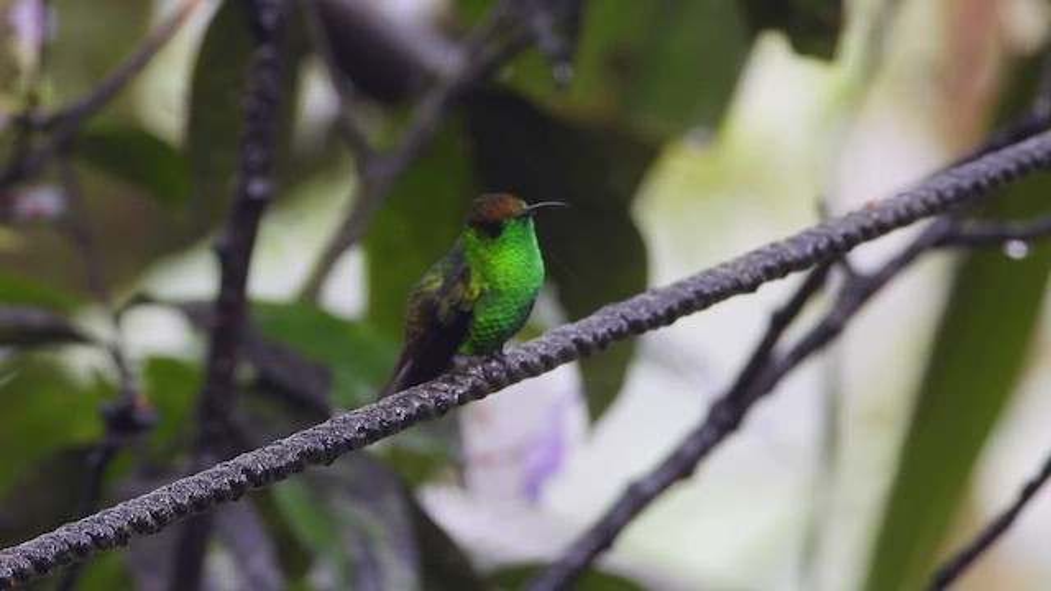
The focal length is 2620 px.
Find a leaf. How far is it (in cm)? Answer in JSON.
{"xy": [590, 215], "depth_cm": 88.6}
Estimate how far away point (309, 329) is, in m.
0.939
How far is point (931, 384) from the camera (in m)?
1.080
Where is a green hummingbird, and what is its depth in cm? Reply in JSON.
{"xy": [473, 291], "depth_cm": 66.0}
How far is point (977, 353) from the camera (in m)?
1.074
